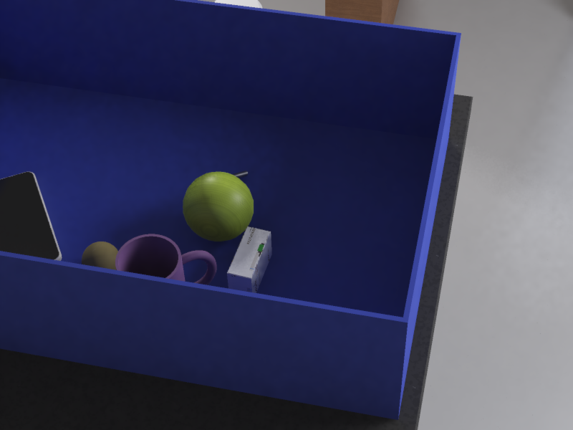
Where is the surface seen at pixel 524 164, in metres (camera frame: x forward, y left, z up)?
(2.472, -0.516, 0.109)

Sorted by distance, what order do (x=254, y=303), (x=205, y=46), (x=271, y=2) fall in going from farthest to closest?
(x=271, y=2), (x=205, y=46), (x=254, y=303)

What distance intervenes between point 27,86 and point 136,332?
48.2cm

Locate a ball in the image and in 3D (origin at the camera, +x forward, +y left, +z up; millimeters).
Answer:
(100, 255), at (1239, 202, -44)

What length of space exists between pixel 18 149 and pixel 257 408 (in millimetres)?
474

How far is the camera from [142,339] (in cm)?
113.9

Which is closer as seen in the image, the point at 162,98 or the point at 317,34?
the point at 317,34

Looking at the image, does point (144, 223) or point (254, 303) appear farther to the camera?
point (144, 223)

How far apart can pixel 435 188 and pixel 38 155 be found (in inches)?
19.81

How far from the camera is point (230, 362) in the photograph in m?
1.14

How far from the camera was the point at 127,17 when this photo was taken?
53.42 inches

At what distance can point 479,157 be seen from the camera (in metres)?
2.49

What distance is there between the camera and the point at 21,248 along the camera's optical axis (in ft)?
4.23

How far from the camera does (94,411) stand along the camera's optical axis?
1164 millimetres

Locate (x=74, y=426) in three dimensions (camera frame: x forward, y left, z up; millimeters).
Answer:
(1153, 215, -214)

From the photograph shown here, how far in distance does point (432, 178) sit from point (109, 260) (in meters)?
0.36

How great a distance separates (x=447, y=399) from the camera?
2.10m

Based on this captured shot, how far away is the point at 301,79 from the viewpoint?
137.2 centimetres
